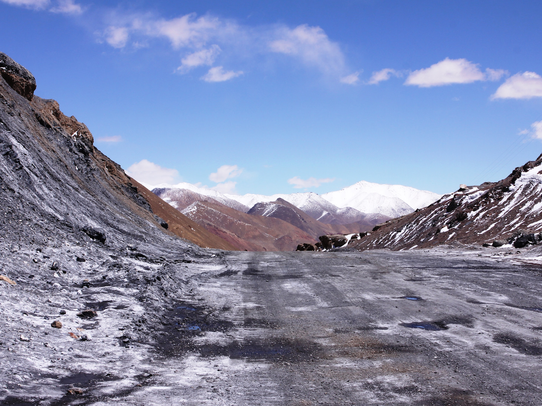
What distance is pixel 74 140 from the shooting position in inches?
1152

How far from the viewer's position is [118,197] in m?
28.8

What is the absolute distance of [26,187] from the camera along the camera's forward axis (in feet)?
52.1

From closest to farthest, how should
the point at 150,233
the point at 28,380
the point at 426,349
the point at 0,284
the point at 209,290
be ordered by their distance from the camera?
1. the point at 28,380
2. the point at 426,349
3. the point at 0,284
4. the point at 209,290
5. the point at 150,233

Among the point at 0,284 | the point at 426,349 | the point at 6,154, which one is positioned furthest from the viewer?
the point at 6,154

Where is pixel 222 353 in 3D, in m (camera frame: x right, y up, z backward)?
(-0.76, -2.37, -7.09)

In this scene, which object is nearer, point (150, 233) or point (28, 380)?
point (28, 380)

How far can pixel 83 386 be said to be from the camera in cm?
551

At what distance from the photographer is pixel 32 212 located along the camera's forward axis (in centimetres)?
1407

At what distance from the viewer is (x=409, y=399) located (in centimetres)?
510

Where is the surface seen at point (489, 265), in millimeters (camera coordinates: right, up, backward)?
(8464, -2409, -17023)

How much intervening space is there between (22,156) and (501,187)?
120 feet

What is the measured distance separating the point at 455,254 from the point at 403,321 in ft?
50.3

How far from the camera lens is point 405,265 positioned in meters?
17.7

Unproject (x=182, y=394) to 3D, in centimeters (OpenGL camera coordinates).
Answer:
(-105, -228, -536)

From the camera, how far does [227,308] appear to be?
10189 millimetres

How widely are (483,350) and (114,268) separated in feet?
30.3

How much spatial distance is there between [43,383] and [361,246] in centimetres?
4672

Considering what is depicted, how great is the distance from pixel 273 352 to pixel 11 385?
11.8ft

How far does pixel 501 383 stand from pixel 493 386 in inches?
6.7

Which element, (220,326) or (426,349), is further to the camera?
(220,326)

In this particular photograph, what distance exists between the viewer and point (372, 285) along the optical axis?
13.0 m

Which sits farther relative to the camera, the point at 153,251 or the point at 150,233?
the point at 150,233
